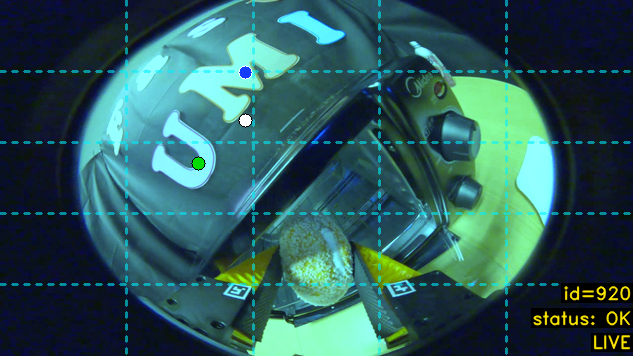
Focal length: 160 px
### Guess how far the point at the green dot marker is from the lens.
46.9 cm

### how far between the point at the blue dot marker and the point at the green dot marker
40.7 cm

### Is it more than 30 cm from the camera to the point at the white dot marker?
yes

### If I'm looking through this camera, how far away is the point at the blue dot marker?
36.8 cm

